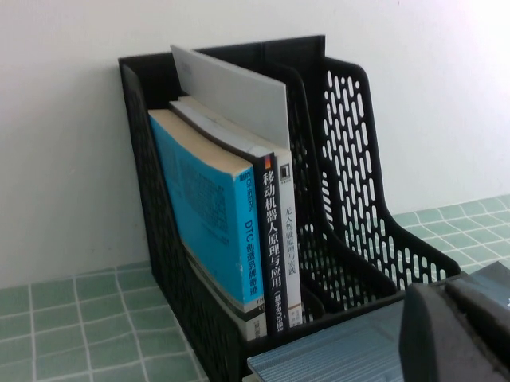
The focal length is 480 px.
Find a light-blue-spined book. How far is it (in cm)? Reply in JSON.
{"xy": [209, 181], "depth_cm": 33.8}
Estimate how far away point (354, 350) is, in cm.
36.2
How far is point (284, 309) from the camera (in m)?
0.396
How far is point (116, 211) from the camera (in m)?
0.610
